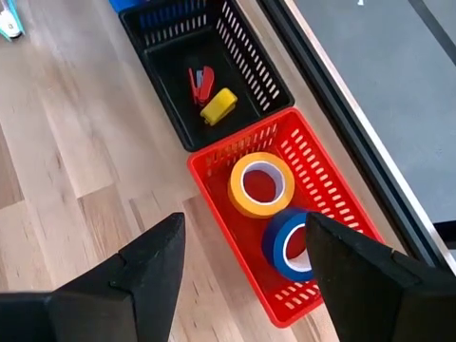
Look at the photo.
measured fingertip distance to the black basket at (188, 33) (centimetres) = 30
lateral move to align with the blue tape roll at (287, 221) (centimetres; count right as positive) = +5
the yellow tape roll at (264, 161) distance from fingertips (centimetres) = 19
forward gap from the gripper tips along the gripper's axis to the red basket at (281, 136) (centimetres) = 20
depth at the blue tape roll at (287, 221) (centimetres) = 26
